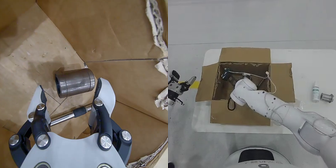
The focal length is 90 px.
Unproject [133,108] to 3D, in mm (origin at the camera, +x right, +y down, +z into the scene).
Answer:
(116, 59, 209)

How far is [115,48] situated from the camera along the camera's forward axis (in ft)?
0.37

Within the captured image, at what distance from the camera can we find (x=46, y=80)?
171mm

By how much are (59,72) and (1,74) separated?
0.324ft

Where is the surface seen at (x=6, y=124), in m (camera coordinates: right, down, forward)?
(-0.150, 0.078, 0.150)

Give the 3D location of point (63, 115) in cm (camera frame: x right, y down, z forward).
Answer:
(-5.0, 7.4, 19.8)

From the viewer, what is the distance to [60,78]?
0.471 feet

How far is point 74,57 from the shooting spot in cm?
19.0

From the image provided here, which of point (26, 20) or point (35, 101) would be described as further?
point (26, 20)

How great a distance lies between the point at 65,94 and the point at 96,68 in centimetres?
8.7

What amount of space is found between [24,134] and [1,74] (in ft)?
0.41

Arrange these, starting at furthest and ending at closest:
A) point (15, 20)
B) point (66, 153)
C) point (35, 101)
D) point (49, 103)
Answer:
point (49, 103), point (15, 20), point (35, 101), point (66, 153)

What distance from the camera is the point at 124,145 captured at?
72mm

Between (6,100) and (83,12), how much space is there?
186mm

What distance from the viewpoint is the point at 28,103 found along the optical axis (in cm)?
16.3

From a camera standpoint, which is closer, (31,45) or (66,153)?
(66,153)

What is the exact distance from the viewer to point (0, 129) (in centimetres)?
14.0

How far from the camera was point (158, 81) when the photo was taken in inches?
4.21

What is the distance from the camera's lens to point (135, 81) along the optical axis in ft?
0.45

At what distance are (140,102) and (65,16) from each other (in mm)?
198

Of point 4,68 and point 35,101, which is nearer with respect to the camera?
point 35,101

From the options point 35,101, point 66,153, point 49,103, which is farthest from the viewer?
point 49,103

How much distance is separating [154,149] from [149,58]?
153mm
